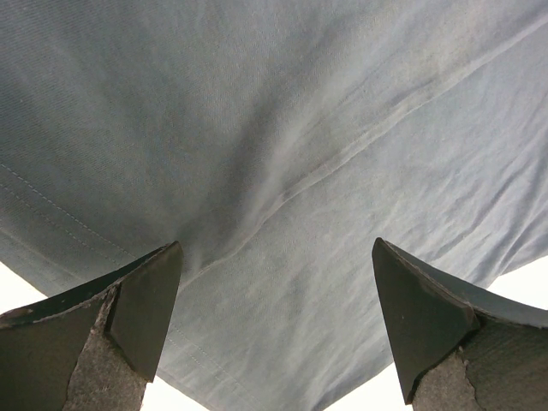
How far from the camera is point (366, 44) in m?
0.158

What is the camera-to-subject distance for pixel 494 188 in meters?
0.245

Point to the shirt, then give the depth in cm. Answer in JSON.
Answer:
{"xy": [274, 128], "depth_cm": 15.8}

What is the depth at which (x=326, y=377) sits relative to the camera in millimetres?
264

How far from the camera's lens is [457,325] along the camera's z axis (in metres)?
0.079

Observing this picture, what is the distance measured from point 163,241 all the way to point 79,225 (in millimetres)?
36

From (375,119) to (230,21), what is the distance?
8.8cm

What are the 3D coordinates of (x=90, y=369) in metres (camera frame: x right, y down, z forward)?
(-0.044, 0.038, 0.078)

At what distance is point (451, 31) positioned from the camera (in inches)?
6.81

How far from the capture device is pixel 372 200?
0.202m

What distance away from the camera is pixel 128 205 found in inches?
5.78

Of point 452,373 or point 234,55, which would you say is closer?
point 452,373

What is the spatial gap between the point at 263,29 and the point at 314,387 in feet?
0.829

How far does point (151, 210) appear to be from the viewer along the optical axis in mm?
152

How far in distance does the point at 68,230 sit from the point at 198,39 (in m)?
0.096

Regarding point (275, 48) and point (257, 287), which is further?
point (257, 287)

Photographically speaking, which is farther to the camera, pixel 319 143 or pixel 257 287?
pixel 257 287

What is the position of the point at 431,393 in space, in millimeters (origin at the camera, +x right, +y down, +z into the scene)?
(43, 52, 93)
